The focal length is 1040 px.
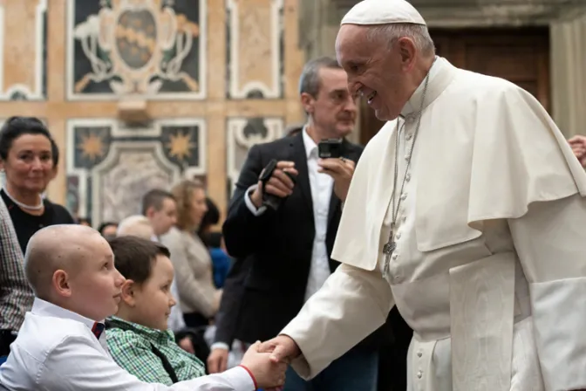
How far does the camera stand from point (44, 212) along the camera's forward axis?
389 centimetres

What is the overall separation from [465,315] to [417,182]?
0.41 meters

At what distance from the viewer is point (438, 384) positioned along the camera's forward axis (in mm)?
2773

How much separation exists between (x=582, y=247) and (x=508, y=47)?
446cm

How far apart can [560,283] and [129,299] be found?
4.76 feet

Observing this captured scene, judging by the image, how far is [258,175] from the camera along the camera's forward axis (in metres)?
3.97

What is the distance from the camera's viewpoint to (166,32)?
9211 millimetres

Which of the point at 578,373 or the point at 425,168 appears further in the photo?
the point at 425,168

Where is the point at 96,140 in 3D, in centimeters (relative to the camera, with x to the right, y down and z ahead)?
(-174, -48, 918)

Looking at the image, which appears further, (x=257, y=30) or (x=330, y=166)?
(x=257, y=30)

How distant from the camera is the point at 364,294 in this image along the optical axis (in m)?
3.04

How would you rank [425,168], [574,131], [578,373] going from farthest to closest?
[574,131] > [425,168] > [578,373]

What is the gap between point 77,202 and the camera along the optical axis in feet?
29.8

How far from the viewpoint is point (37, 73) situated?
30.2 feet

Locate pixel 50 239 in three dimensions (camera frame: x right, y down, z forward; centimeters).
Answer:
(-64, 12, 275)

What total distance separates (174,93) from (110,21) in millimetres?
871

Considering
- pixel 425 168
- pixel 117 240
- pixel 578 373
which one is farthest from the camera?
pixel 117 240

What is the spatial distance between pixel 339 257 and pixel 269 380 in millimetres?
433

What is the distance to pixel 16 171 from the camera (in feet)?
12.6

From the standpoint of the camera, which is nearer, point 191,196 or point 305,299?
point 305,299

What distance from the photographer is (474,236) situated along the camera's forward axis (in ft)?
8.61

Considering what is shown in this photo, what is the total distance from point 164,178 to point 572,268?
6857mm

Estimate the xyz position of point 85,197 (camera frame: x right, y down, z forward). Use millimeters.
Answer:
(-1819, 19, 9086)
